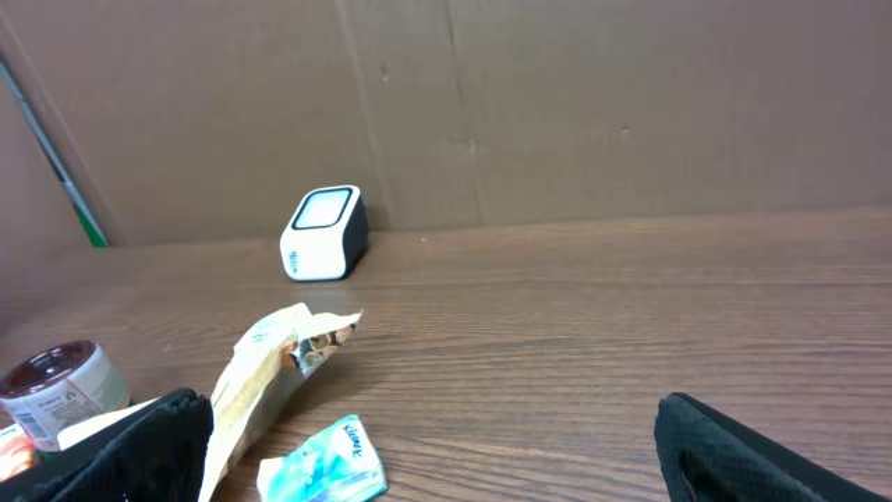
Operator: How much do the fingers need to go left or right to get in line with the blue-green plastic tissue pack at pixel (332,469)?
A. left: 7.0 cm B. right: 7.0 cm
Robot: A.
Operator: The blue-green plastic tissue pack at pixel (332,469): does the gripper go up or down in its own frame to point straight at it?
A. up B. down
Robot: B.
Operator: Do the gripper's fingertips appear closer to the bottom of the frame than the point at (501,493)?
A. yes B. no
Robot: B.
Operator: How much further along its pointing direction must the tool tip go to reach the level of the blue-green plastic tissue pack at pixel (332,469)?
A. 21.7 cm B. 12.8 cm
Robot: B.
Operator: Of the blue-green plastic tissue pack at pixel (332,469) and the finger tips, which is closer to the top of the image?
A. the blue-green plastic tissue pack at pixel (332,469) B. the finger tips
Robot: B.
